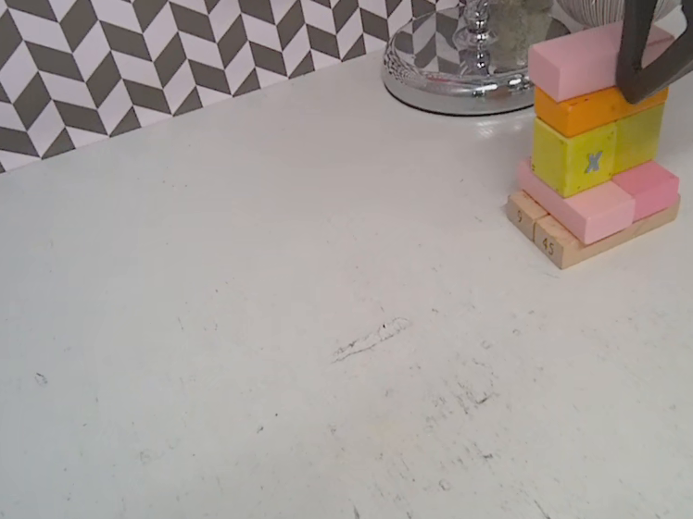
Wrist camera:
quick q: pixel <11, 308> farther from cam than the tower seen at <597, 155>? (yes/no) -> yes
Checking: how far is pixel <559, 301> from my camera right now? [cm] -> That's 29 centimetres.
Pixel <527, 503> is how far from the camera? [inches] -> Its depth is about 9 inches.
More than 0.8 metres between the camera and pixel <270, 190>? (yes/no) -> no
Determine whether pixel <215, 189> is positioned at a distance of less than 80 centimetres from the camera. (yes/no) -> yes
